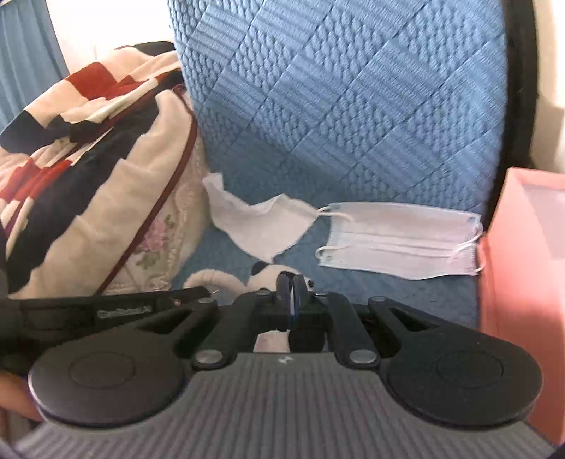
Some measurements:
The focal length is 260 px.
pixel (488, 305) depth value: 7.1 in
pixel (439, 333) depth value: 2.4 in
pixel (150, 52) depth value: 18.8 in
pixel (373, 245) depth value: 11.0 in
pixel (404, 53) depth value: 6.8 in
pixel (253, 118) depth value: 11.3 in
